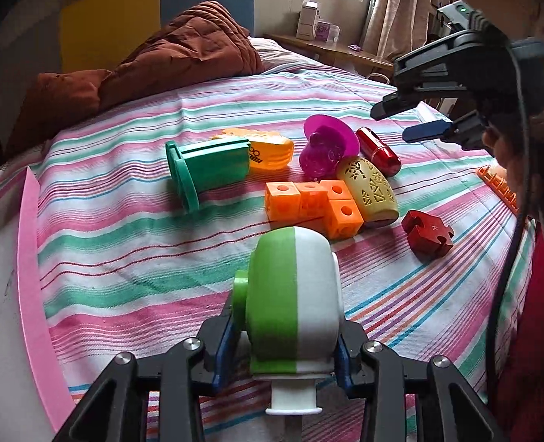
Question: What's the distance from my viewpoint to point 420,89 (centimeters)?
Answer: 12.8 centimeters.

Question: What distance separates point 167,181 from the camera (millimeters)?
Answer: 181 millimeters.

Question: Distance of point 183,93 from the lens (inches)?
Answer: 12.3 inches.

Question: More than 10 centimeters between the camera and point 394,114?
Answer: Yes.

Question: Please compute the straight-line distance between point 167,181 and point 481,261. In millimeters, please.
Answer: 298 millimeters.

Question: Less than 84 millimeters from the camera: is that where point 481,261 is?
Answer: No.

